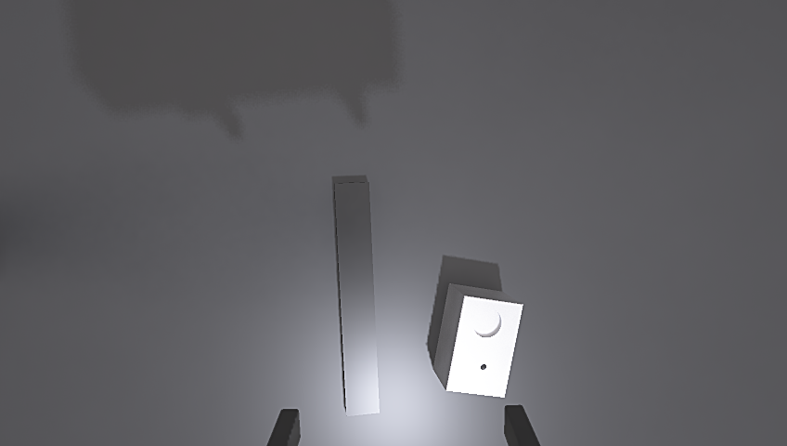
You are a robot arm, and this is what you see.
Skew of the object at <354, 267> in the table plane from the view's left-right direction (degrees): 88 degrees
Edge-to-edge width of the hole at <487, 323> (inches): 0.8 in
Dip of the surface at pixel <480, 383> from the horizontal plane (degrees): 0 degrees
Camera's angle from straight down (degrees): 10 degrees
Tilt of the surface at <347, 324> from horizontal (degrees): 0 degrees
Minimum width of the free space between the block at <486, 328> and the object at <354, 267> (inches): 1.6 in
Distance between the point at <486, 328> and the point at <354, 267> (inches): 3.8 in
